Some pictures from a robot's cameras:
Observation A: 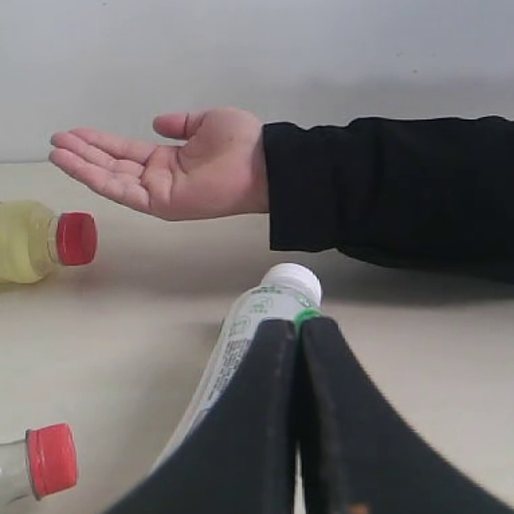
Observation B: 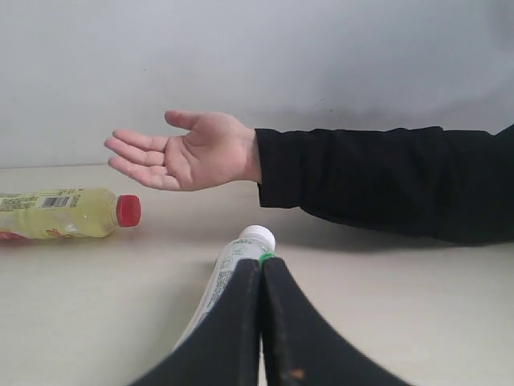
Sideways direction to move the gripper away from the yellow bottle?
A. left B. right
B
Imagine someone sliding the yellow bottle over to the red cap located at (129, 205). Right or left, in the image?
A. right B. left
A
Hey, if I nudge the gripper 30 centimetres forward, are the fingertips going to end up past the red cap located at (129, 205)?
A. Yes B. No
B
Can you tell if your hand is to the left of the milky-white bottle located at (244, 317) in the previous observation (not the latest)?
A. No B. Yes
A
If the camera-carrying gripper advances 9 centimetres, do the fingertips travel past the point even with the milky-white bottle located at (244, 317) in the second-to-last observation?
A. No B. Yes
A
